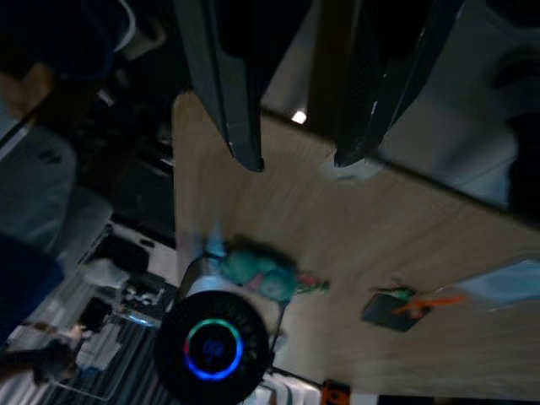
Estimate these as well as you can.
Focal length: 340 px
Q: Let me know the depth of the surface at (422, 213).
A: Approximately 9.9 inches.
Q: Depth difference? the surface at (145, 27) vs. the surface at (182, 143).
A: Approximately 28.3 inches.
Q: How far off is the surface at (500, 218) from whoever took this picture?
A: Approximately 9.1 inches.
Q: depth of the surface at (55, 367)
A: Approximately 34.6 inches.
